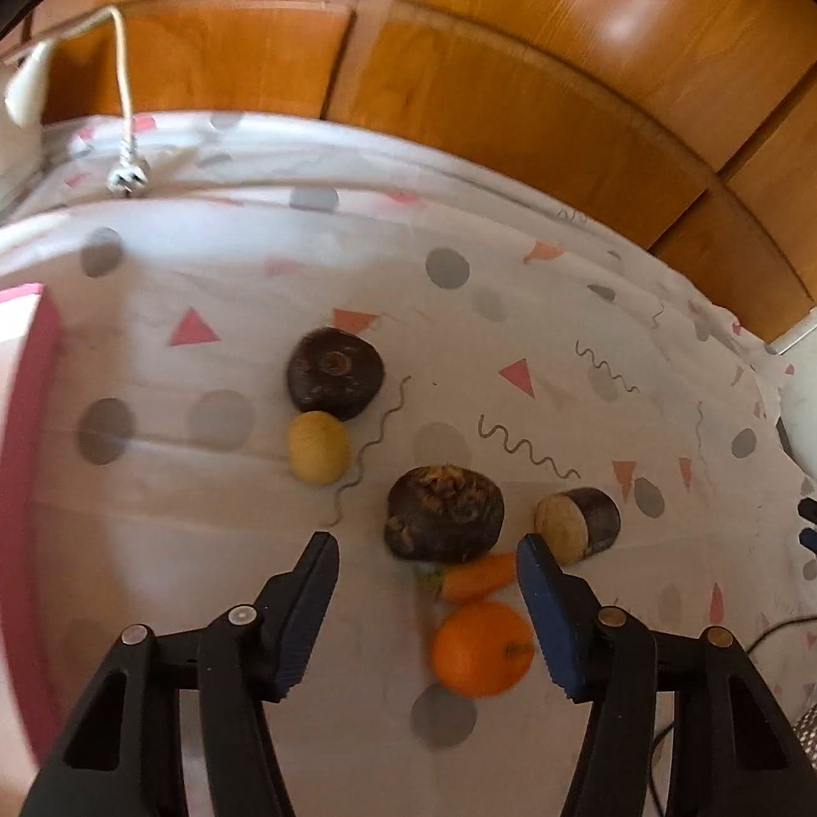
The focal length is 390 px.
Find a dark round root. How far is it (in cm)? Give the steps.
Location: (445, 513)
Edge pixels: (386, 508), (502, 521)
Size in the image = √((502 - 386)² + (521 - 508)²) = 117 px
Physical size ≈ 4.5 cm
Distance from the camera = focal length · physical size / size in the image = 390 · 4.5 / 117 = 15.0 cm
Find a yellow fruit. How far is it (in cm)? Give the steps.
Location: (319, 447)
Edge pixels: (315, 411), (323, 486)
Size in the image = √((323 - 315)² + (486 - 411)²) = 75 px
Physical size ≈ 2.9 cm
Distance from the camera = focal length · physical size / size in the image = 390 · 2.9 / 75 = 15.1 cm
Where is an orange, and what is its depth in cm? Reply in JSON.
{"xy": [481, 648], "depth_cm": 11.9}
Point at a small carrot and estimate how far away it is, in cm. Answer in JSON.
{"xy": [473, 577], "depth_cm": 14.4}
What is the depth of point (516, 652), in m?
0.12
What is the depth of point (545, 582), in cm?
8.9
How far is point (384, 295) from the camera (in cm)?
21.2
